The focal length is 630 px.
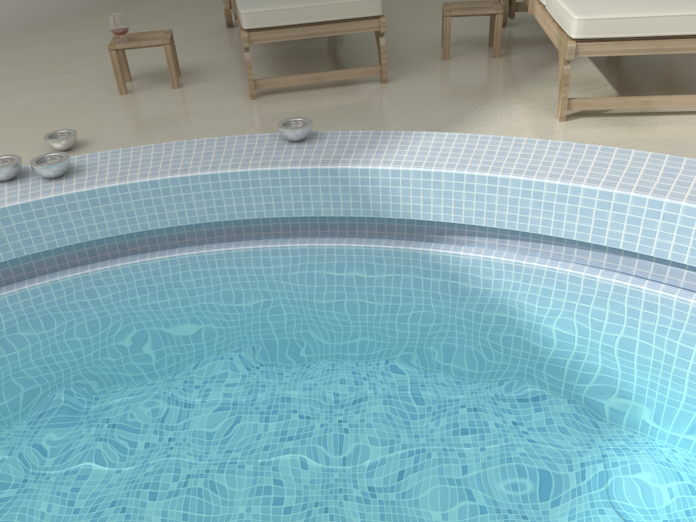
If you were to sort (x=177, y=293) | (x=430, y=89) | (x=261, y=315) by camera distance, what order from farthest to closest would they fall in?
(x=430, y=89), (x=177, y=293), (x=261, y=315)

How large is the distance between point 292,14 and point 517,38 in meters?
1.58

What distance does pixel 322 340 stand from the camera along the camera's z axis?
78.2 inches

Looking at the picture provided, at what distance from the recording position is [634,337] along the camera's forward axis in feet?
6.27

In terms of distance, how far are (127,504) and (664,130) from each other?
238 centimetres

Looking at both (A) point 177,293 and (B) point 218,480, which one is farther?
(A) point 177,293

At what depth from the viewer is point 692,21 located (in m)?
2.47

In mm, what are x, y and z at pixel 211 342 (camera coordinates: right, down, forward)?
(-435, 259, 2007)

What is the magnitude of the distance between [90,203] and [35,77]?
6.66 ft

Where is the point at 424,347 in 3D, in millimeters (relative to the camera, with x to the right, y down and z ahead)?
(234, 263, 1931)

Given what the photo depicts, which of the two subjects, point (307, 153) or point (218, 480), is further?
point (307, 153)

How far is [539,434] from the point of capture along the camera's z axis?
63.9 inches

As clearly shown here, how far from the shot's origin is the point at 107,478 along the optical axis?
5.18 feet

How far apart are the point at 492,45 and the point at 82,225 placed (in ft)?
8.64

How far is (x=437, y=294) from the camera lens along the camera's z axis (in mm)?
2156

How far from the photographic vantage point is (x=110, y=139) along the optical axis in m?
2.86

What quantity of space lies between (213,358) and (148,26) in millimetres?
3765

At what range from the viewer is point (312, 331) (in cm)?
203

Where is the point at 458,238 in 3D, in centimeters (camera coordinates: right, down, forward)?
(43, -9, 244)

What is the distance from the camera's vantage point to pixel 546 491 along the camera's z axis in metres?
1.48

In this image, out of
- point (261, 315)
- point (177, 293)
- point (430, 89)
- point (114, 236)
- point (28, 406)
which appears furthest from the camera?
point (430, 89)

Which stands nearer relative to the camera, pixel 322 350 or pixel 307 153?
pixel 322 350

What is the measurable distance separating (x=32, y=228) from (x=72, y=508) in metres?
1.11
